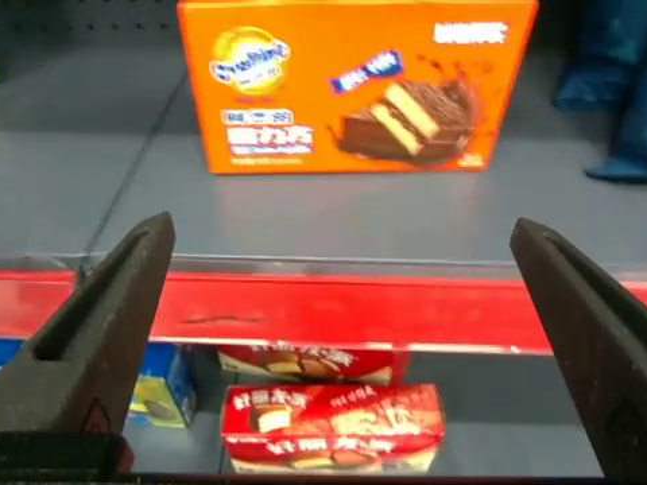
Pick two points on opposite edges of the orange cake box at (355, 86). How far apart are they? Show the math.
Actual size ≈ 17.3 cm
Opposite edges: (193, 86), (511, 86)
Apparent size = 511 - 193 = 318 px
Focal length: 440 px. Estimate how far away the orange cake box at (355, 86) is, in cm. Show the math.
Depth = focal length × actual size / apparent size = 440 × 17.3 / 318 = 23.9 cm
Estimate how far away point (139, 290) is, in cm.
9.8
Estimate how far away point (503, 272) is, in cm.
21.6
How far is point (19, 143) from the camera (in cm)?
31.1
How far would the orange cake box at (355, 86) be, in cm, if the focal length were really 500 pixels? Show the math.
Depth = focal length × actual size / apparent size = 500 × 17.3 / 318 = 27.2 cm
